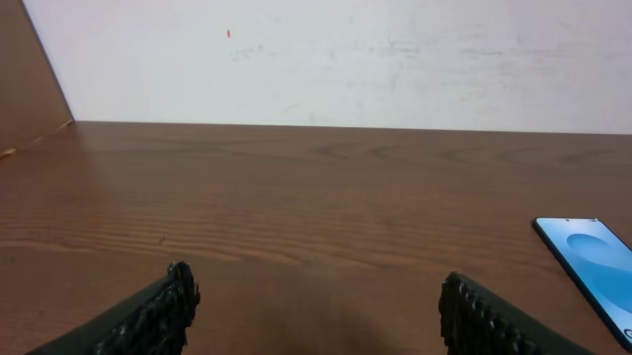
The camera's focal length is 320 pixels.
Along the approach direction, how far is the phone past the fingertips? 18.0 cm
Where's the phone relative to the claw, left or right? right
